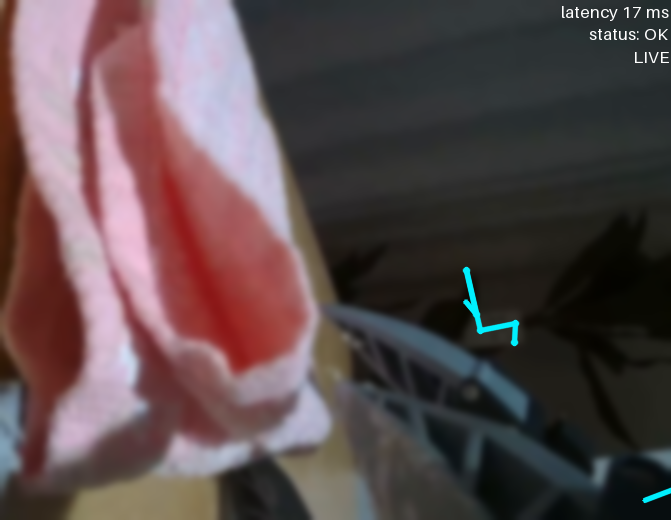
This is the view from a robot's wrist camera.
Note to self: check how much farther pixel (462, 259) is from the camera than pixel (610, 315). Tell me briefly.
29 cm more distance.

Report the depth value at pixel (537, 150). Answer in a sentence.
I'd estimate 122 cm.

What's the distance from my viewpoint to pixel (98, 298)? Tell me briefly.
Close to 11 cm.

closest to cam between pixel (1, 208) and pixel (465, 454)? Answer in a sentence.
It's pixel (465, 454).

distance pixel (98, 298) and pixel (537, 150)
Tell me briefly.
123 cm

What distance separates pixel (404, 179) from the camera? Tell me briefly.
Roughly 126 cm from the viewpoint.

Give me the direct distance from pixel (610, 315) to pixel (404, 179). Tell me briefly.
Roughly 53 cm in a straight line.

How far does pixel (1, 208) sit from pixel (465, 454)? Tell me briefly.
~11 cm

